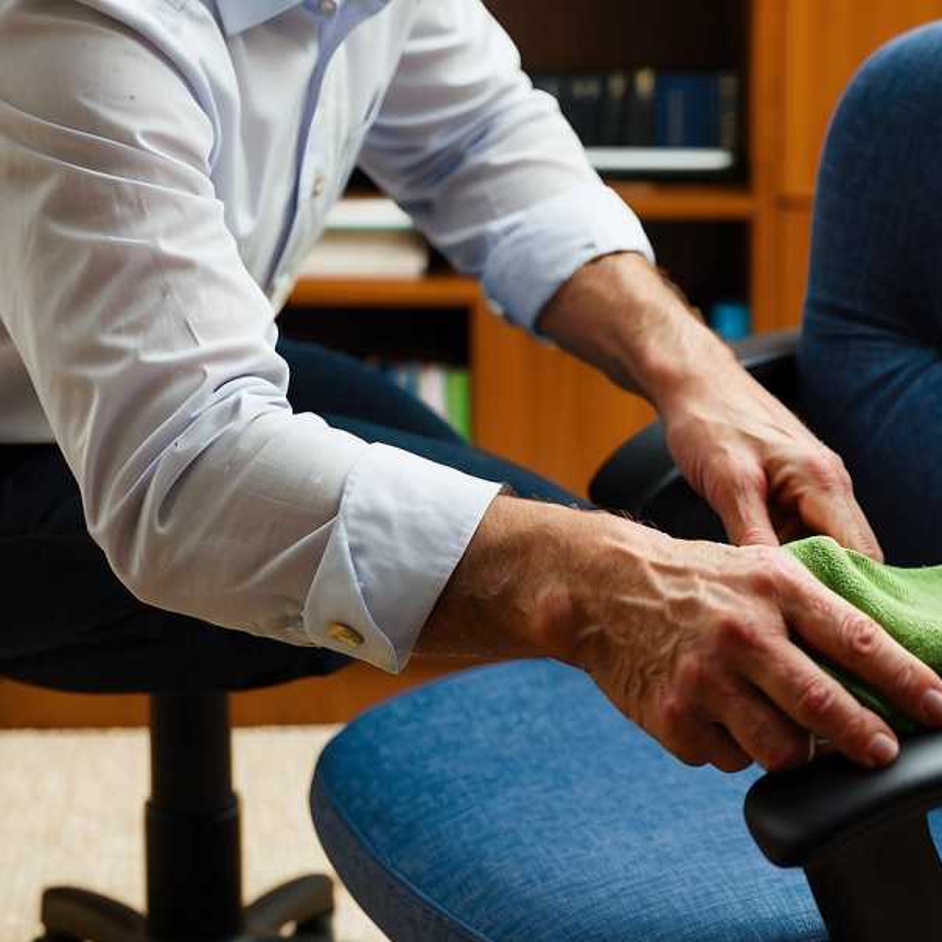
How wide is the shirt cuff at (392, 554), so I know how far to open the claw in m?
The shirt cuff at (392, 554) has a width of 0.06 meters.
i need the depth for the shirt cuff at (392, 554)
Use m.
The depth of the shirt cuff at (392, 554) is 1.34 meters.
